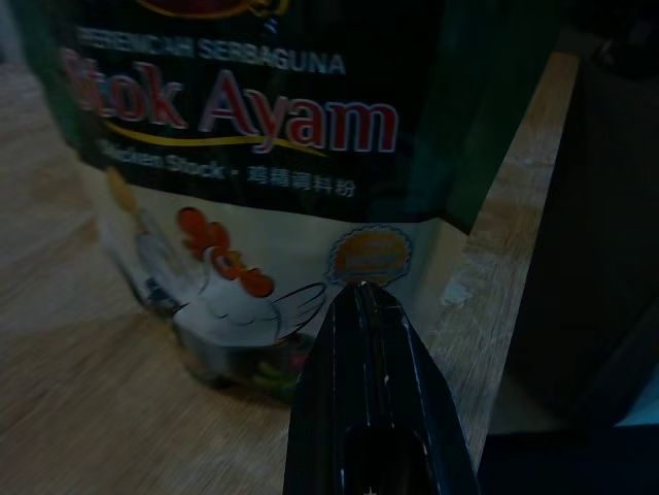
Q: If you measured from the camera, would point (x=188, y=329) or point (x=236, y=24) be closer?
A. point (x=188, y=329)
B. point (x=236, y=24)
A: B
Q: I need to know which is nearer the camera, point (x=183, y=17) or point (x=488, y=288).
A. point (x=488, y=288)
B. point (x=183, y=17)
A: B
Q: What's the depth of point (x=195, y=428) in this frame?
A. 26.9 cm
B. 47.0 cm
C. 15.4 cm
A: C
Q: is point (x=384, y=336) more distant from the lens than point (x=392, y=230)
A. No
B. Yes
A: A
Q: How far from point (x=488, y=288) is point (x=195, y=428)?
A. 16.4 cm
B. 28.0 cm
A: A
Q: From point (x=384, y=336), how far is point (x=188, y=329)?
A. 18.3 cm
B. 9.6 cm
A: B
Q: distance from point (x=183, y=17) to point (x=236, y=24)? Report lengths in cm.
A: 1.1 cm
